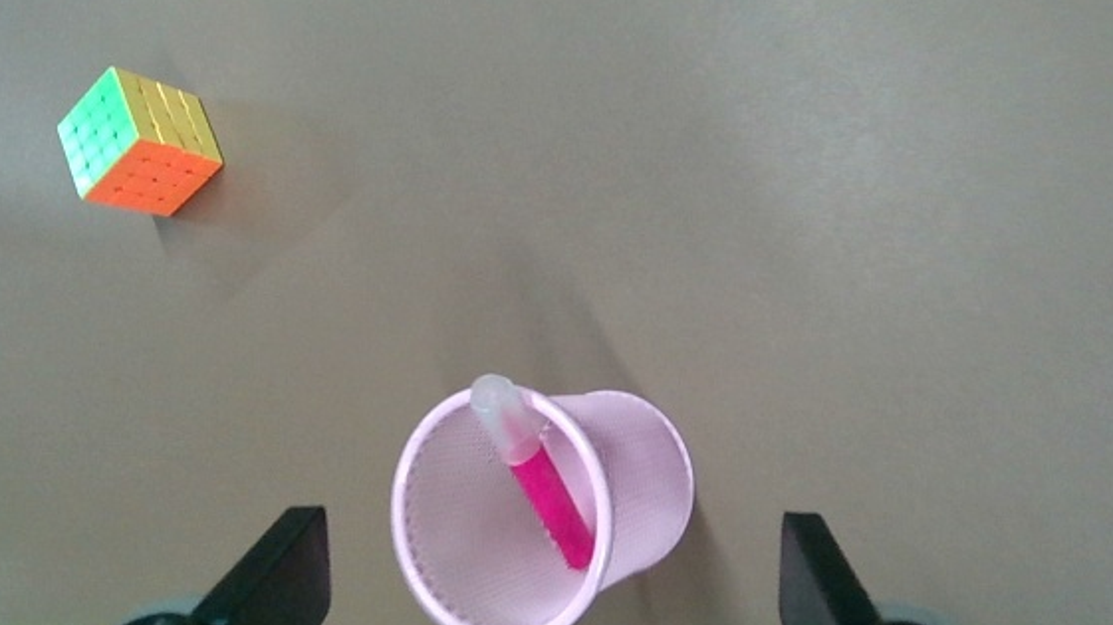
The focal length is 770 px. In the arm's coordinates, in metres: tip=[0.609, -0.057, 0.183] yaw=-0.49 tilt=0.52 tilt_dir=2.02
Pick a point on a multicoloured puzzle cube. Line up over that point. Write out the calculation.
Multicoloured puzzle cube: pixel (135, 137)
Spot straight below the gripper: (758, 490)
Gap right in the image ≈ -0.333 m
Gap up in the image ≈ 0.195 m
Image right, in the arm's axes = (cos(yaw), sin(yaw)) = (cos(-0.49), sin(-0.49)) = (0.882, -0.471)
Image up, in the arm's axes = (-sin(yaw), cos(yaw)) = (0.471, 0.882)
Move = gap right × image right + gap up × image up = -0.333 × (0.882, -0.471) + 0.195 × (0.471, 0.882) = (-0.202, 0.329) m
New position = tip + move = (0.609, -0.057) + (-0.202, 0.329) = (0.407, 0.272) m
Distance to move = √((-0.202)² + 0.329²) = 0.386 m
Lined up before the move (within 0.02 m)? 0.386 ≥ 0.02, so no
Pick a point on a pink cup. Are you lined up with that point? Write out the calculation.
Pink cup: pixel (481, 560)
Spot straight below the gripper: (758, 490)
Gap right in the image ≈ -0.103 m
Gap up in the image ≈ -0.024 m
Image right, in the arm's axes = (cos(yaw), sin(yaw)) = (cos(-0.49), sin(-0.49)) = (0.882, -0.471)
Image up, in the arm's axes = (-sin(yaw), cos(yaw)) = (0.471, 0.882)
Move = gap right × image right + gap up × image up = -0.103 × (0.882, -0.471) + (-0.024) × (0.471, 0.882) = (-0.102, 0.027) m
New position = tip + move = (0.609, -0.057) + (-0.102, 0.027) = (0.507, -0.030) m
Distance to move = √((-0.102)² + 0.027²) = 0.106 m
Lined up (within 0.02 m)? 0.106 ≥ 0.02, so no
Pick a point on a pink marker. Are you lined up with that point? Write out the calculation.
Pink marker: pixel (514, 427)
Spot straight below the gripper: (758, 490)
Gap right in the image ≈ -0.060 m
Gap up in the image ≈ 0.028 m
Image right, in the arm's axes = (cos(yaw), sin(yaw)) = (cos(-0.49), sin(-0.49)) = (0.882, -0.471)
Image up, in the arm's axes = (-sin(yaw), cos(yaw)) = (0.471, 0.882)
Move = gap right × image right + gap up × image up = -0.060 × (0.882, -0.471) + 0.028 × (0.471, 0.882) = (-0.040, 0.053) m
New position = tip + move = (0.609, -0.057) + (-0.040, 0.053) = (0.569, -0.004) m
Distance to move = √((-0.040)² + 0.053²) = 0.066 m
Lined up (within 0.02 m)? 0.066 ≥ 0.02, so no
